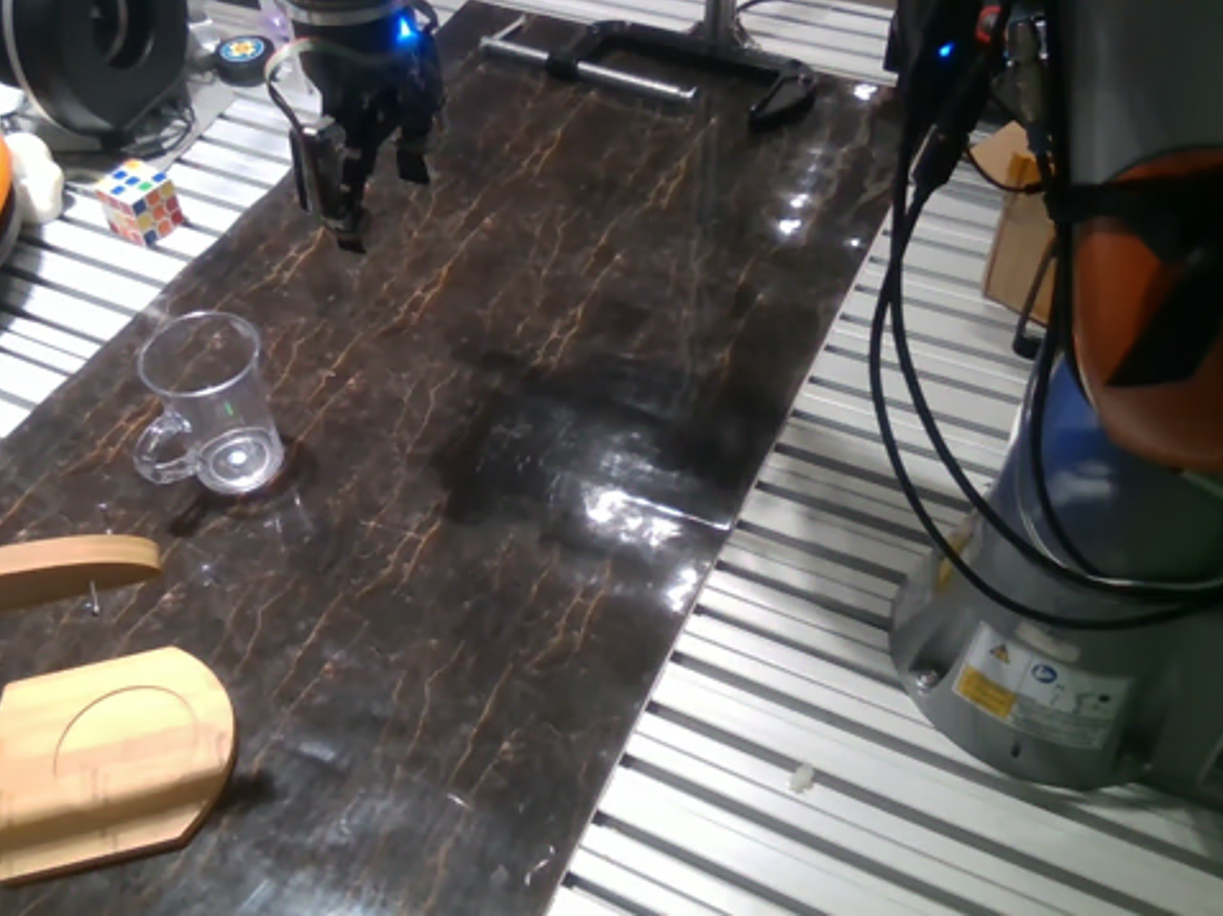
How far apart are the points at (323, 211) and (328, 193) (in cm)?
1.5
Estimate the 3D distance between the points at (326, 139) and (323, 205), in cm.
4.6
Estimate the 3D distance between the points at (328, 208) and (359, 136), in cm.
5.1
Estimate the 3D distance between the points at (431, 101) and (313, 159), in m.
0.133
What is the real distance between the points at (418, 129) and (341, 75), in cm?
11.2
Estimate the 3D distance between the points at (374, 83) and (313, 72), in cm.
3.9
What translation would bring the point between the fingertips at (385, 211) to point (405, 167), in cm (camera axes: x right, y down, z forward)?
1.2, -3.6, 2.1
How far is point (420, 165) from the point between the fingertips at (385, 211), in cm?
4.5
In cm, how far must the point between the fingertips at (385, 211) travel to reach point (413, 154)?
4.7
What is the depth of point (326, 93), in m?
0.724
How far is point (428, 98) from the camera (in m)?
0.825
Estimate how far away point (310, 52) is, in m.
0.708
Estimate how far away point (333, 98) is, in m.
0.724
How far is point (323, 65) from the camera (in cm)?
70.9
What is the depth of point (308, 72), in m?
0.725
